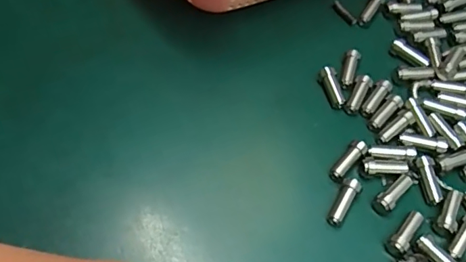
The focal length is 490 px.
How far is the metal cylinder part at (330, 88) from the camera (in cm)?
30.9
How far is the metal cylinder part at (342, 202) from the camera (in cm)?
26.5
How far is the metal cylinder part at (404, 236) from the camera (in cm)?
25.8
